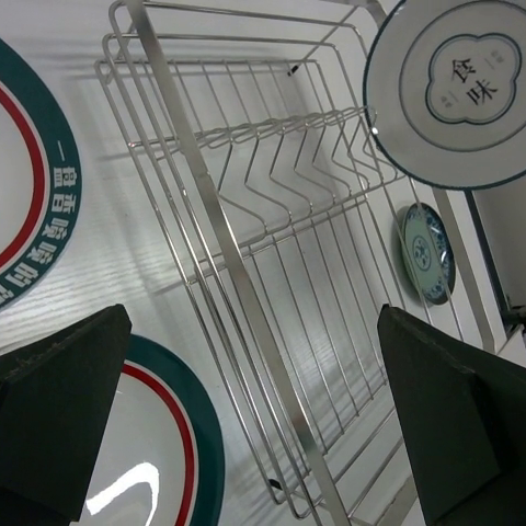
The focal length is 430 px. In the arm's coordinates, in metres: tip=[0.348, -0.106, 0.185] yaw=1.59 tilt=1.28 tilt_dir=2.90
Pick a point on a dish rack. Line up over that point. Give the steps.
Dish rack: pixel (270, 183)
Where the gripper would land: (79, 358)
Offset right in the picture ≈ 0.163 m
Offset up in the picture ≈ 0.183 m
Picture right, in the arm's axes = (cos(yaw), sin(yaw)) = (cos(1.59), sin(1.59)) = (-0.019, 1.000)
Picture up, in the arm's axes = (-sin(yaw), cos(yaw)) = (-1.000, -0.019)
Move = offset right · picture right + offset up · picture up = 0.163 · (-0.019, 1.000) + 0.183 · (-1.000, -0.019) = (-0.186, 0.160) m
New position = tip + move = (0.348, -0.106) + (-0.186, 0.160) = (0.162, 0.054) m
Distance to move = √((-0.186)² + 0.160²) = 0.245 m
Already lined up (within 0.02 m)? 0.245 ≥ 0.02, so no
